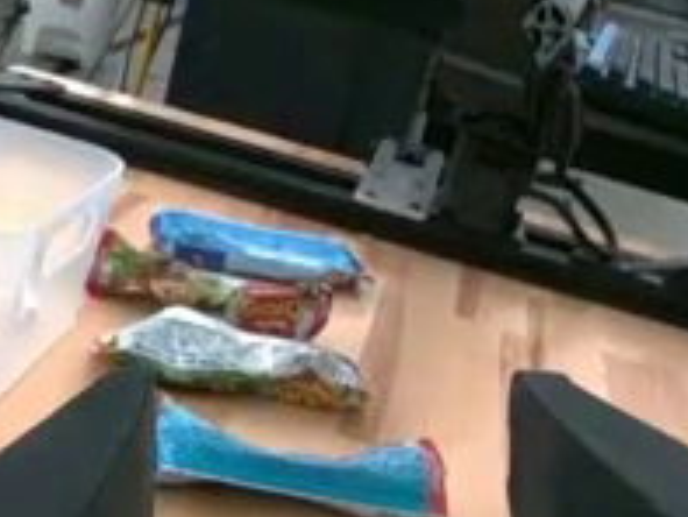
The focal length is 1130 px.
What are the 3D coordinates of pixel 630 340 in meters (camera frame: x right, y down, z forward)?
(0.186, 0.053, 0.770)

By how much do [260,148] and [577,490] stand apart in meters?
0.85

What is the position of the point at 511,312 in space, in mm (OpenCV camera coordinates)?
(108, 35, 763)

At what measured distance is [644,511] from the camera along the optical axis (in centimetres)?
8.0

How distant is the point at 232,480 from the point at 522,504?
37.2cm

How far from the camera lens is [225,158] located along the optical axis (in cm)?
88.3

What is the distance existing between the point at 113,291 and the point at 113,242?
0.03 meters

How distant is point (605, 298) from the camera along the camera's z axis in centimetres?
83.7

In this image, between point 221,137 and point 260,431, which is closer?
point 260,431

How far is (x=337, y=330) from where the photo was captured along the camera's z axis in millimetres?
673

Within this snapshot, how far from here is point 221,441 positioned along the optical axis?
47.0cm

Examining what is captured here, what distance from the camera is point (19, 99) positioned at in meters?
0.90

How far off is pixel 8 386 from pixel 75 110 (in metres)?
0.47

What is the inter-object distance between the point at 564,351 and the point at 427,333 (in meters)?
0.09

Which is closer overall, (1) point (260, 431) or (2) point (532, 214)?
(1) point (260, 431)

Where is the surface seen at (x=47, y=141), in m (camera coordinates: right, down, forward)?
(-0.158, -0.062, 0.586)

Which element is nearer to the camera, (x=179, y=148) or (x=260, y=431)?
(x=260, y=431)

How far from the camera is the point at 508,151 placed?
0.80m

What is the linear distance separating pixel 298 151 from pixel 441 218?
163 mm

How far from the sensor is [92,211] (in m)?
0.51

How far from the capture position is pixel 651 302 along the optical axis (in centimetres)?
83.8
